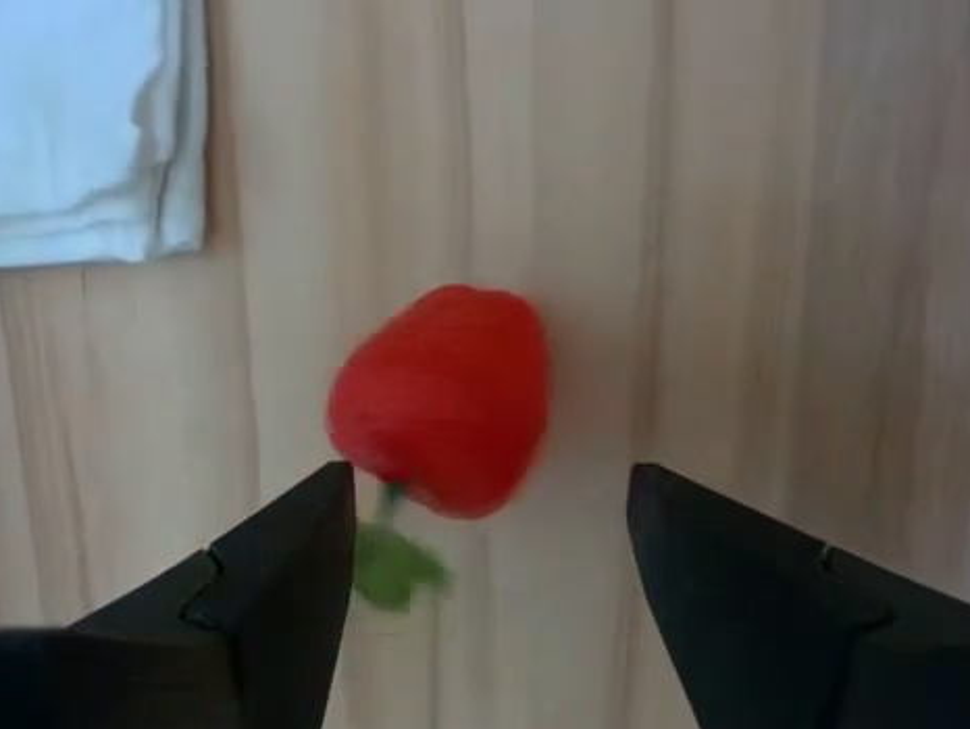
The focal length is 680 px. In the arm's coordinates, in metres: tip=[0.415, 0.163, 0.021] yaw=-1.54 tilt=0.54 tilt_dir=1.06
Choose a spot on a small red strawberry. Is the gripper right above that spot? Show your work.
Small red strawberry: pixel (442, 400)
Where the gripper would land: (515, 486)
Offset right in the image ≈ -0.010 m
Offset up in the image ≈ 0.015 m
Image right, in the arm's axes = (cos(yaw), sin(yaw)) = (cos(-1.54), sin(-1.54)) = (0.031, -1.000)
Image up, in the arm's axes = (-sin(yaw), cos(yaw)) = (1.000, 0.031)
Move = offset right × image right + offset up × image up = -0.010 × (0.031, -1.000) + 0.015 × (1.000, 0.031) = (0.015, 0.010) m
Goal = tip + move = (0.415, 0.163) + (0.015, 0.010) = (0.430, 0.173) m
Length of the move = √(0.015² + 0.010²) = 0.018 m
Lined up (within 0.02 m)? 0.018 < 0.02, so yes
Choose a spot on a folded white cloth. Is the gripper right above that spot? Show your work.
Folded white cloth: pixel (34, 126)
Where the gripper would land: (515, 486)
Offset right in the image ≈ -0.133 m
Offset up in the image ≈ 0.081 m
Image right, in the arm's axes = (cos(yaw), sin(yaw)) = (cos(-1.54), sin(-1.54)) = (0.031, -1.000)
Image up, in the arm's axes = (-sin(yaw), cos(yaw)) = (1.000, 0.031)
Move = offset right × image right + offset up × image up = -0.133 × (0.031, -1.000) + 0.081 × (1.000, 0.031) = (0.077, 0.136) m
Goal = tip + move = (0.415, 0.163) + (0.077, 0.136) = (0.492, 0.299) m
Length of the move = √(0.077² + 0.136²) = 0.156 m
Lined up (within 0.02 m)? 0.156 ≥ 0.02, so no
